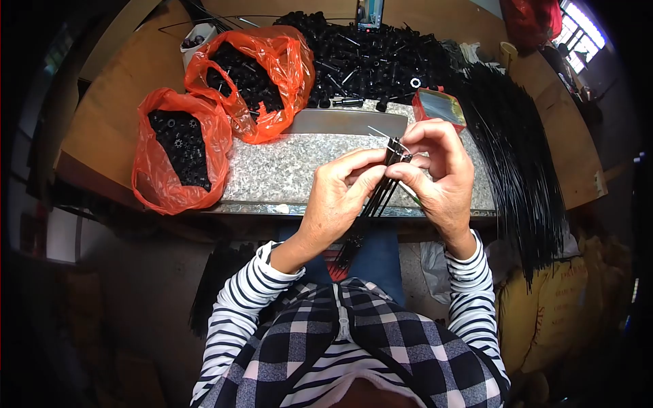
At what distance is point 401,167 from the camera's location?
167 millimetres

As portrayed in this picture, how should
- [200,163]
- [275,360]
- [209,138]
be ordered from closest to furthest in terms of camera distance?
[275,360], [209,138], [200,163]

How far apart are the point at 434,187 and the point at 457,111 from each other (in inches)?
16.46

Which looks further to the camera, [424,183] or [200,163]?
[200,163]

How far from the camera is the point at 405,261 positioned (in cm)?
109.0

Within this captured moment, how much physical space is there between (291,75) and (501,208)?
0.562 m

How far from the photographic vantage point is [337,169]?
0.195 metres

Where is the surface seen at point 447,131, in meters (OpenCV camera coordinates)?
(0.097, -0.060, 0.143)

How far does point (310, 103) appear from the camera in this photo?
0.410 metres

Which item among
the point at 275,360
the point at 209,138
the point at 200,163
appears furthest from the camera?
the point at 200,163

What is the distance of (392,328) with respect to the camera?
213 mm

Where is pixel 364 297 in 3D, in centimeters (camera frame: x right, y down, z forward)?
(6.3, 16.2, 33.8)

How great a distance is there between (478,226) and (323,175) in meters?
0.930

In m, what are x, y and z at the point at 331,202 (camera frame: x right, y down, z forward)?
(0.002, -0.003, 0.194)

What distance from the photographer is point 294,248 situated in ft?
0.699

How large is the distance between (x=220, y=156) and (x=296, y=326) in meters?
0.310

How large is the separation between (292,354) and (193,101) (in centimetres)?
42.9

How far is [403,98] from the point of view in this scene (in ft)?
1.468

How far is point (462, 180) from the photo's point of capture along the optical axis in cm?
15.2

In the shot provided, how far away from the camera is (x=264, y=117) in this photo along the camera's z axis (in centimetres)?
41.2

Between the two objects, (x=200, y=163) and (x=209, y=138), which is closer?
(x=209, y=138)

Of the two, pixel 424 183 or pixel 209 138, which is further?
pixel 209 138

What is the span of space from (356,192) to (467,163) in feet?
0.361
